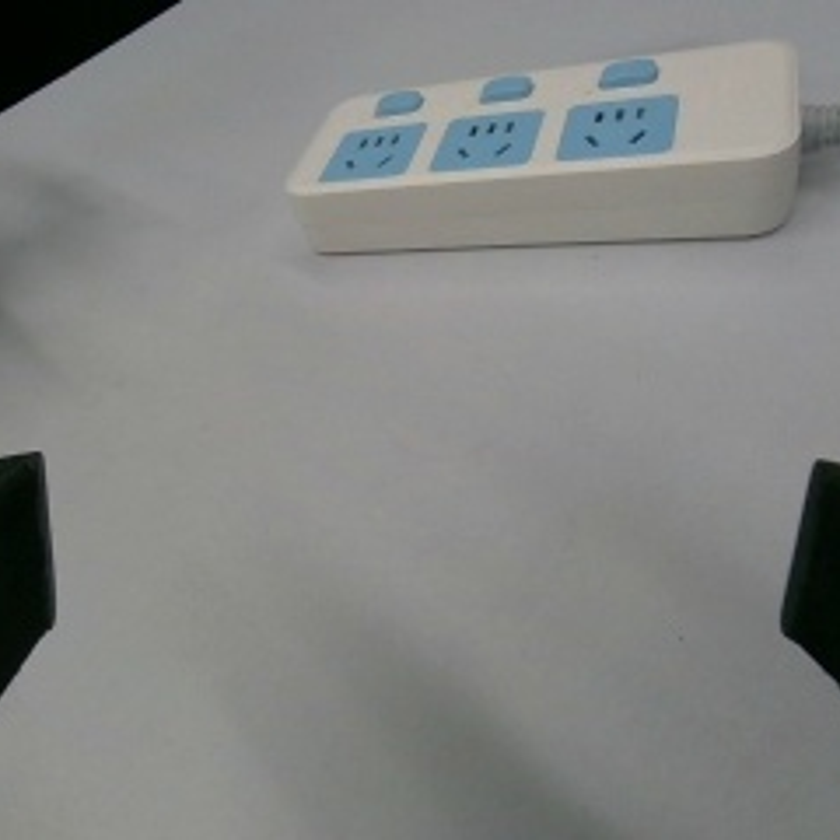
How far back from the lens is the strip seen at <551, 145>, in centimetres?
24.3 centimetres
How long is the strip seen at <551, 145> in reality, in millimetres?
159 millimetres
